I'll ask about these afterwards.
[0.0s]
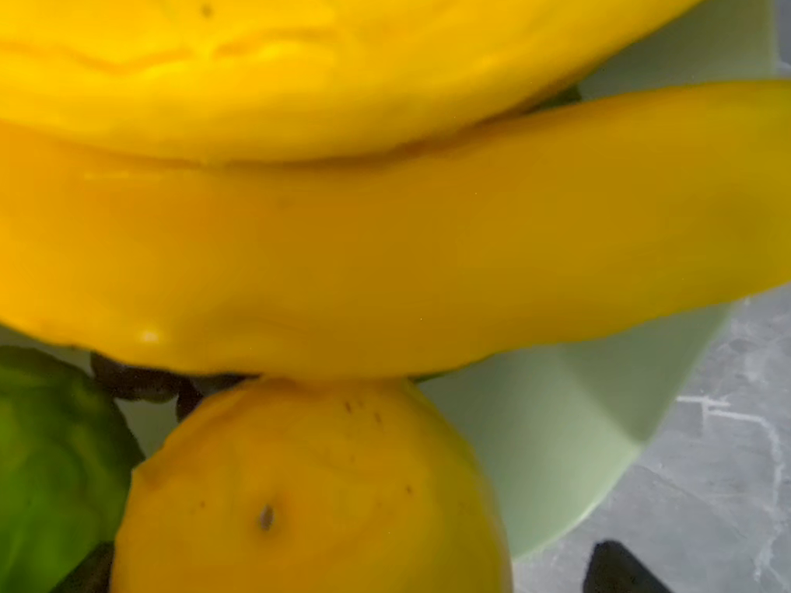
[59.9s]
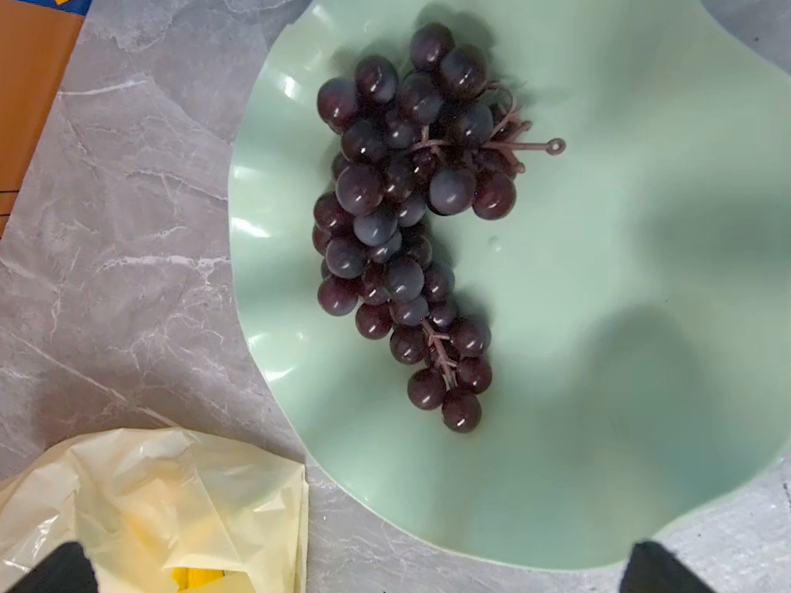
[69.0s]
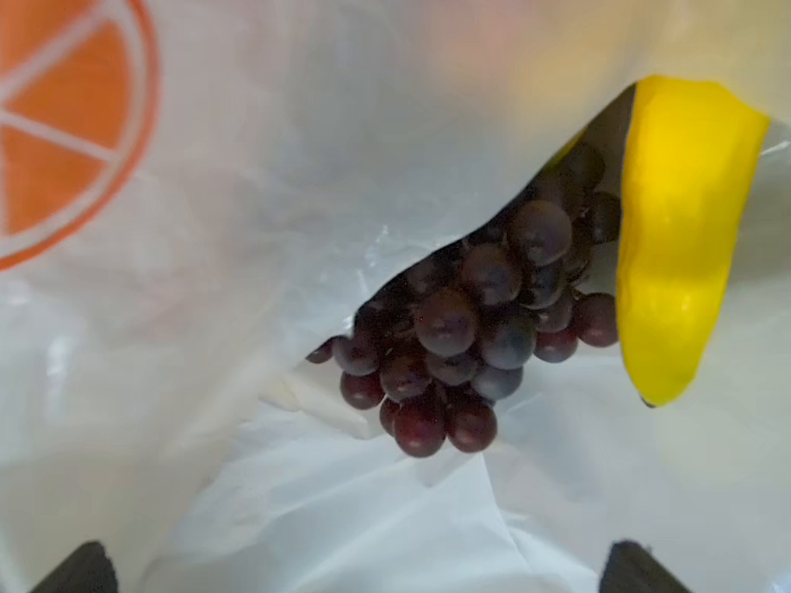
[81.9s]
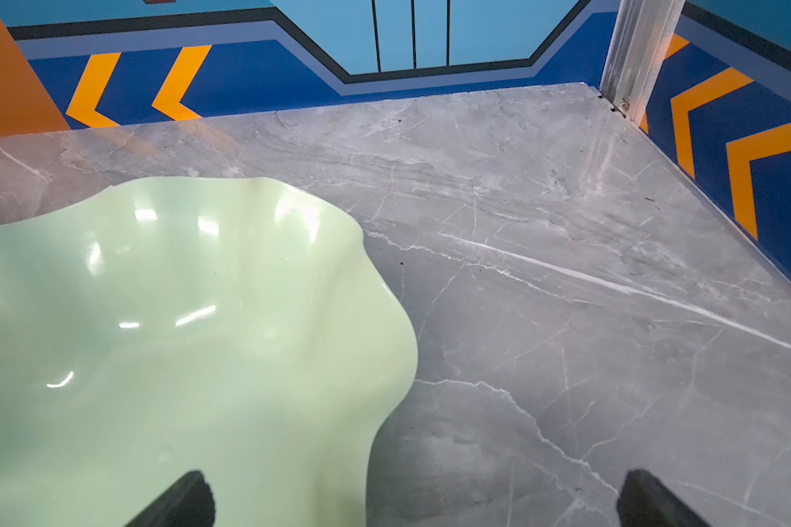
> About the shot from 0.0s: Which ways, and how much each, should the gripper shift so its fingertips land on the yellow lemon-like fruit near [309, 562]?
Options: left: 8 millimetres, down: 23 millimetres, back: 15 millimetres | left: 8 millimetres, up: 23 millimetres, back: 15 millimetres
left: 8 millimetres, up: 23 millimetres, back: 15 millimetres
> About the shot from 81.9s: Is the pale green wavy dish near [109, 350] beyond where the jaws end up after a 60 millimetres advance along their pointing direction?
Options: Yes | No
Yes
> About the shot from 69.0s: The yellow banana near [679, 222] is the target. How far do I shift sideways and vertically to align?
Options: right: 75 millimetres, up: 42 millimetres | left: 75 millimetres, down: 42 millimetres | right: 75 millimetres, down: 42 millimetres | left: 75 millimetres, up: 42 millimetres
right: 75 millimetres, up: 42 millimetres
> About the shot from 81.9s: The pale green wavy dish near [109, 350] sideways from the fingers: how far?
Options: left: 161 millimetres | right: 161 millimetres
left: 161 millimetres
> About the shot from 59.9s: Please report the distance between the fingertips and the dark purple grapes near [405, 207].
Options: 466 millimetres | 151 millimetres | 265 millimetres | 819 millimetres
151 millimetres
